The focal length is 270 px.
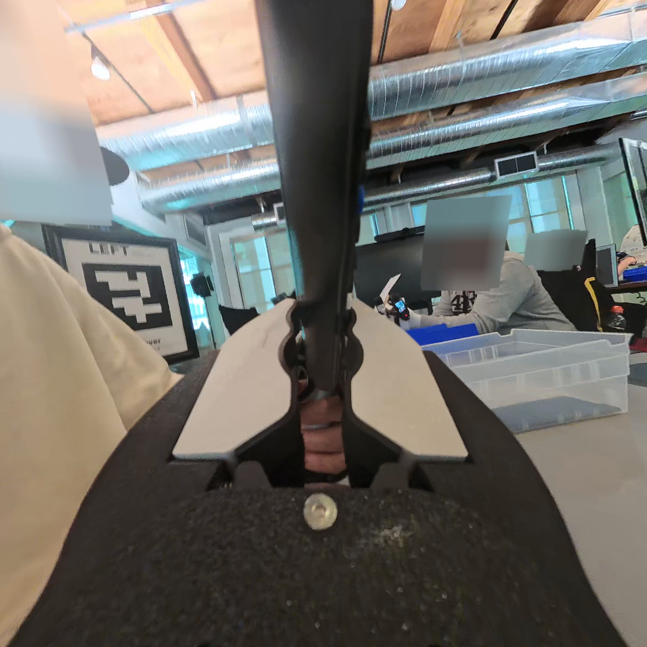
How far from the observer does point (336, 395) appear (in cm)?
21.0

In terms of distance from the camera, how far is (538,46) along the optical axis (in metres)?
2.449

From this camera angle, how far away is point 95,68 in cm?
218.2

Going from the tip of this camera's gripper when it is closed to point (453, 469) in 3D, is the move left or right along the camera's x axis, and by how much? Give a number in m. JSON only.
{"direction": "right", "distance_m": 0.029}

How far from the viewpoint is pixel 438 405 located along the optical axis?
7.4cm

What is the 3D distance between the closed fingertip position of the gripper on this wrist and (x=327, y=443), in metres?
0.128

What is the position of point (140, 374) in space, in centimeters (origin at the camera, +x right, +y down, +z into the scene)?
(-27.5, 7.7, 40.8)

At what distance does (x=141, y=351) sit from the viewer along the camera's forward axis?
0.432 m

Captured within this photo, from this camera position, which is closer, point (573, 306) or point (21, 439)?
point (21, 439)

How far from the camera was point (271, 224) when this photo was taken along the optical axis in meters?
4.777

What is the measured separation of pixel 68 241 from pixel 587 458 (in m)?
0.860

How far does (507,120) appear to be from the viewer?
318.9cm

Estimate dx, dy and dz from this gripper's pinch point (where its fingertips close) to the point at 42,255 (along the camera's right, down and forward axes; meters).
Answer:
(-0.351, -0.076, 0.197)

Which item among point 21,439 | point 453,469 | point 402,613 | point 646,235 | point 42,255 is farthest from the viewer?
point 646,235

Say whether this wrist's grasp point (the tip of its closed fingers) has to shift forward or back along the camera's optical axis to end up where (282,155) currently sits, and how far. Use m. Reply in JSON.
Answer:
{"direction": "back", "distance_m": 0.078}

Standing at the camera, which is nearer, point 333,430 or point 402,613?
point 402,613

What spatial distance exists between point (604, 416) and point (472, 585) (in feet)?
1.534

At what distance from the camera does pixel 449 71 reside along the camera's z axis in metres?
2.491

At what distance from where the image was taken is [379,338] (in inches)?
3.93

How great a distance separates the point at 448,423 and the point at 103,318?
1.577 ft

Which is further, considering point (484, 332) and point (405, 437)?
point (484, 332)

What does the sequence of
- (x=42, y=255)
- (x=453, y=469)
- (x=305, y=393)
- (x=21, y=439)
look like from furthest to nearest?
1. (x=42, y=255)
2. (x=21, y=439)
3. (x=305, y=393)
4. (x=453, y=469)

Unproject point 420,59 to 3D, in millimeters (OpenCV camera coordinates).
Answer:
(882, -2414, 2479)

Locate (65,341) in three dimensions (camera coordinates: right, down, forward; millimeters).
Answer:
(-291, 20, 306)

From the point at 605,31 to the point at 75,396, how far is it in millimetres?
4476

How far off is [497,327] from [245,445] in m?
1.299

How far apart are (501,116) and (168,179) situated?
4.053 metres
